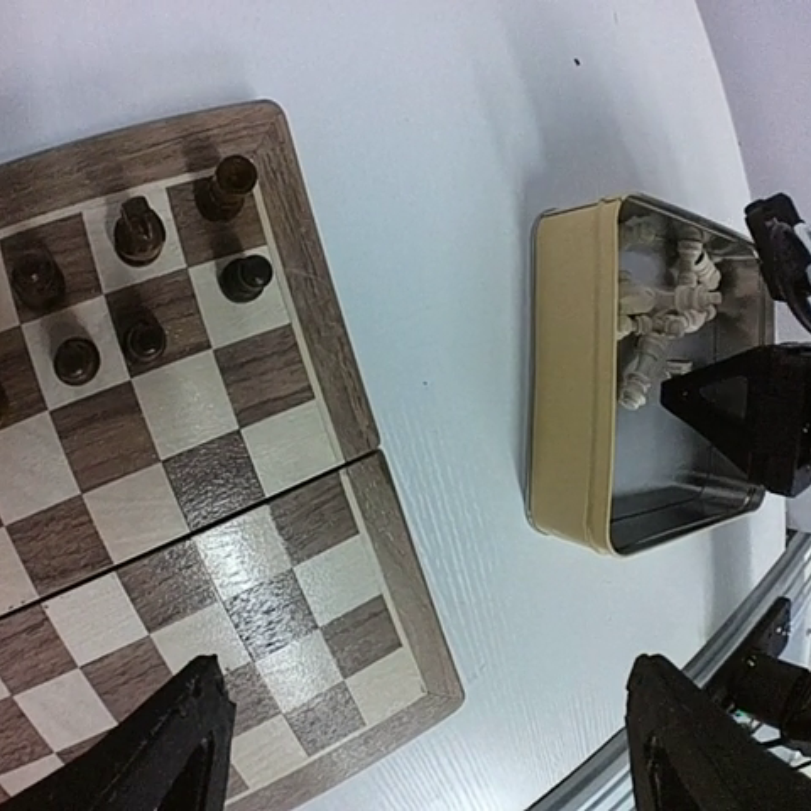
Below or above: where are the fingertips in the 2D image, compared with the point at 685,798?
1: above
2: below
1: above
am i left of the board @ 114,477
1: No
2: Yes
1: No
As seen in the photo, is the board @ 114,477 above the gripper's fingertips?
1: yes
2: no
1: yes
